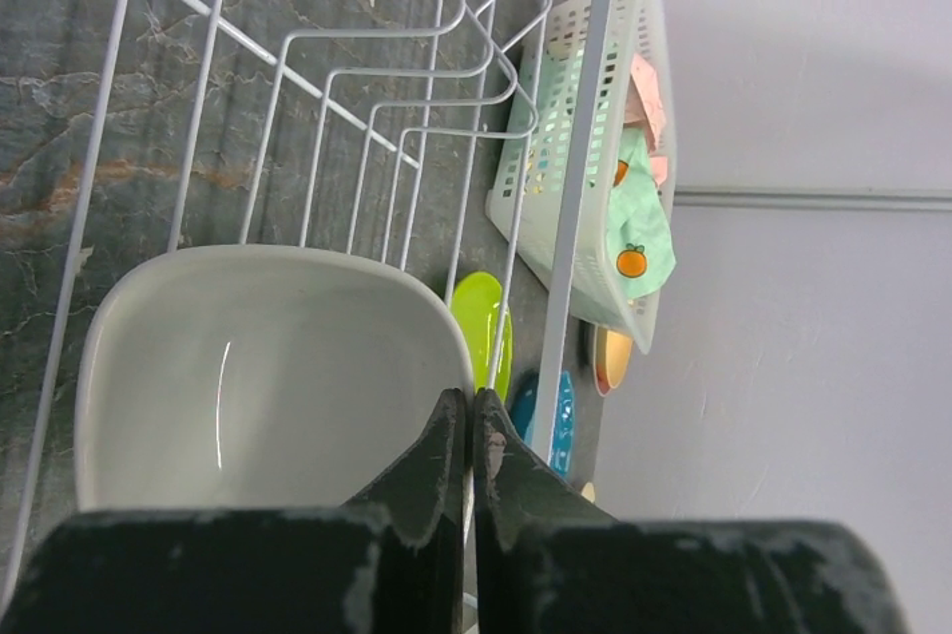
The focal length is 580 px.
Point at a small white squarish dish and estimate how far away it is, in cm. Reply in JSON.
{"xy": [273, 357], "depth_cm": 17.1}
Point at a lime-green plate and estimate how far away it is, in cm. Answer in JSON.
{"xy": [478, 294], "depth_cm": 43.3}
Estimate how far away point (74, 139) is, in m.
0.178
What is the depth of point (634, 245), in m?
0.669
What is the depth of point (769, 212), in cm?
98.4
